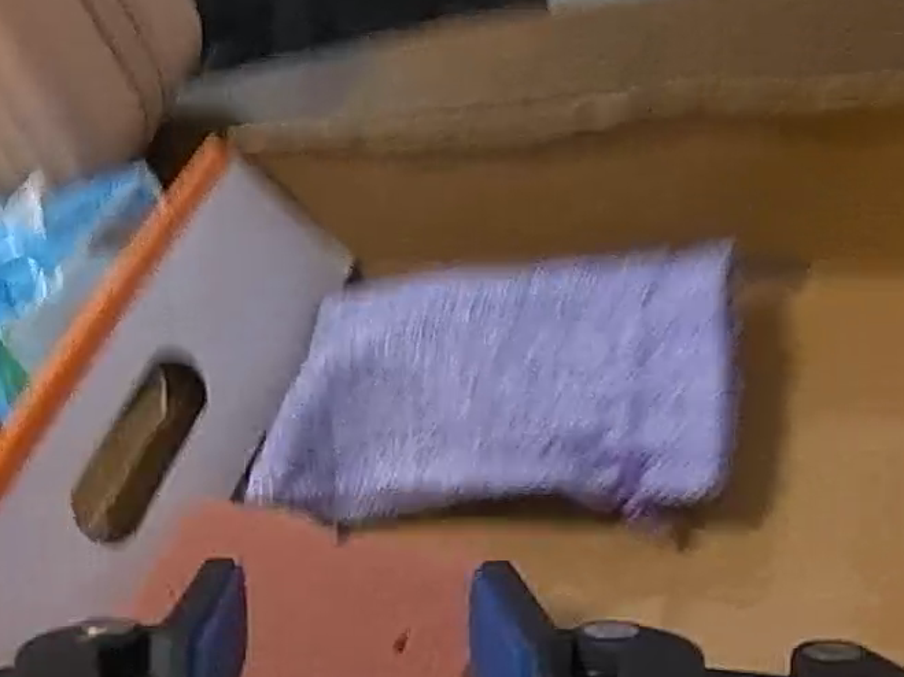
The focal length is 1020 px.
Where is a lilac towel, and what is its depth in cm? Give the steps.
Location: (586, 378)
Edge pixels: (289, 394), (733, 378)
Size in pixels = √((733 - 289)² + (394 - 378)²) = 444 px
True size ≈ 12.3 cm
Depth = focal length × true size / size in pixels = 1020 × 12.3 / 444 = 28.3 cm
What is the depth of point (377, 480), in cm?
27.3
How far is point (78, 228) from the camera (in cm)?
37.4
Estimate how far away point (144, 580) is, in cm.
26.7
